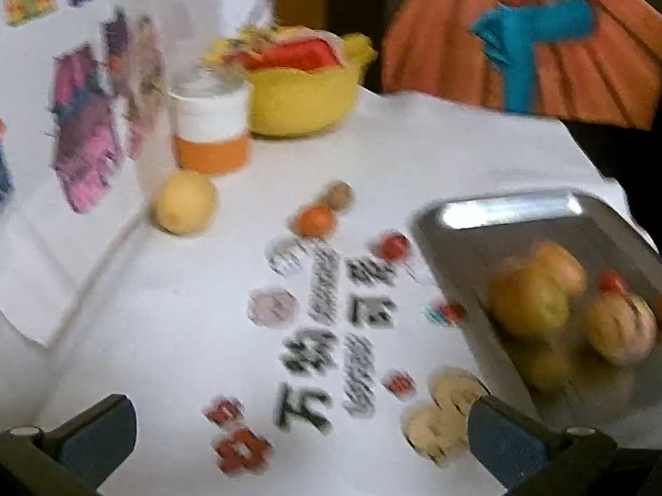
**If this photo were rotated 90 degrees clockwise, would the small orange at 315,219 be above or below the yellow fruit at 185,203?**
below

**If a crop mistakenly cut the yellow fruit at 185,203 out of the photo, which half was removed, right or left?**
left

